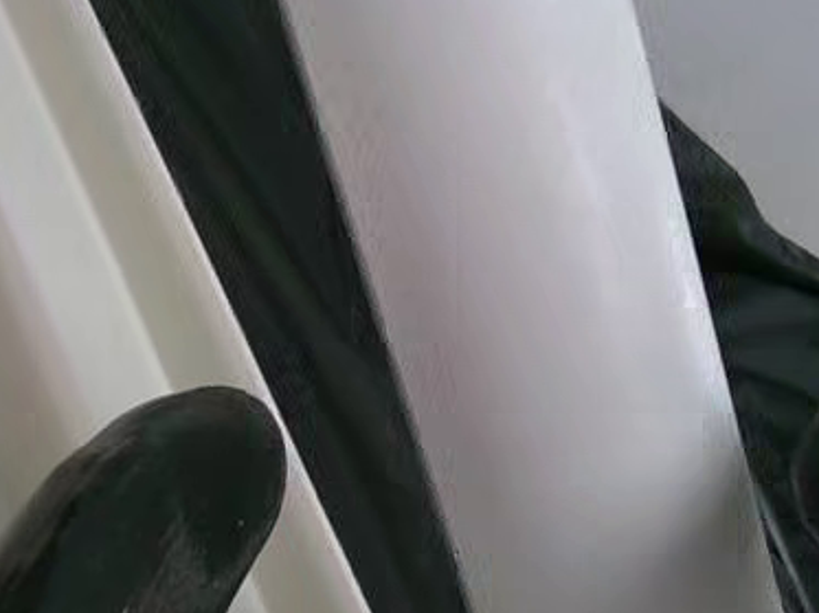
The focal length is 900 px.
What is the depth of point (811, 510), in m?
0.08
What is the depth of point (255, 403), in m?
0.09
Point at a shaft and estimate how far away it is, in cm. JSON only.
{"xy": [523, 403], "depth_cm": 8.4}
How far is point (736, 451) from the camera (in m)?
0.09
